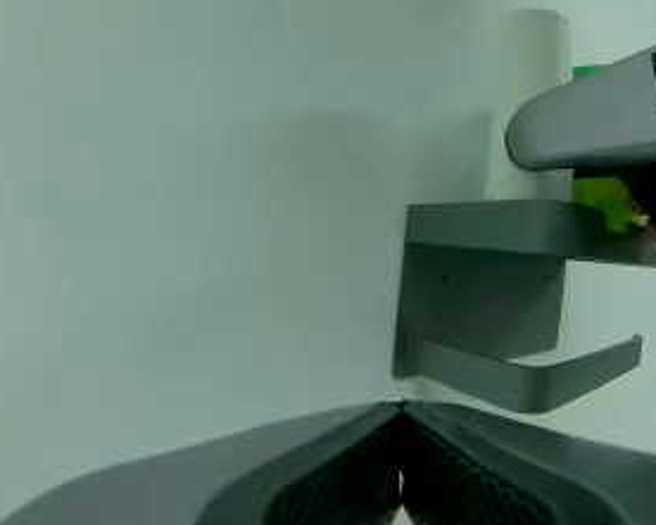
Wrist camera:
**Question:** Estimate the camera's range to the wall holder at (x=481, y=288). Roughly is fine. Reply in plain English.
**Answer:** 0.21 m.

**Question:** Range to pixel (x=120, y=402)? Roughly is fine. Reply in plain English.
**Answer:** 0.14 m or so.

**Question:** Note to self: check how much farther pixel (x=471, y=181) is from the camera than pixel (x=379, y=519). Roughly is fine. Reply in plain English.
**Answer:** Something like 0.10 m.

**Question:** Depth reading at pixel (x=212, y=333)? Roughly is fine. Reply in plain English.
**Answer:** Depth: 0.15 m.

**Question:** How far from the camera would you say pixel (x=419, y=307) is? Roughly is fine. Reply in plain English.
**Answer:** 0.19 m or so.

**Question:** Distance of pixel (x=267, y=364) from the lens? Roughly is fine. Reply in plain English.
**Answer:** Around 0.16 m.

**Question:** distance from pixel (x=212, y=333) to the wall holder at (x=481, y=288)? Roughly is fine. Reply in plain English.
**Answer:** They're about 0.16 m apart.

